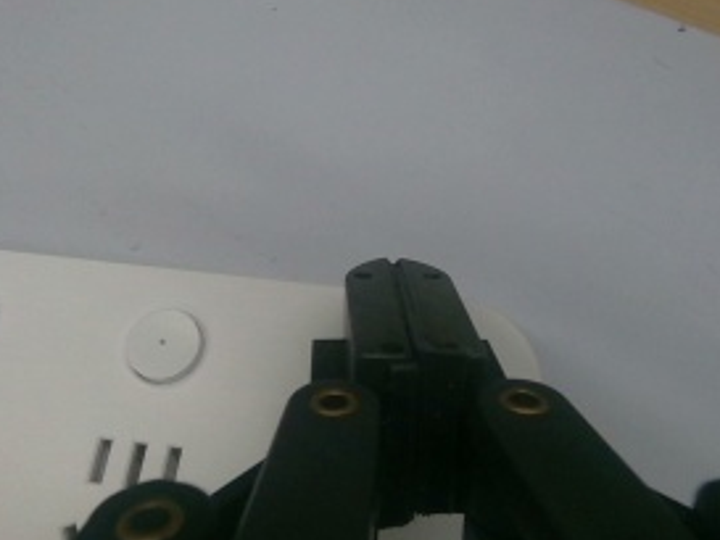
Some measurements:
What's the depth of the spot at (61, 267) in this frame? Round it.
11 cm.
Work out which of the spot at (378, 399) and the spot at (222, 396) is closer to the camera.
The spot at (378, 399).
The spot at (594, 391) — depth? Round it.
14 cm.
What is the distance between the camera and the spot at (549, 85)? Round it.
18 cm.
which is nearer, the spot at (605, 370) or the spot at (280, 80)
The spot at (605, 370).
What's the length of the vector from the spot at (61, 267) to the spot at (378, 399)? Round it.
7 cm.
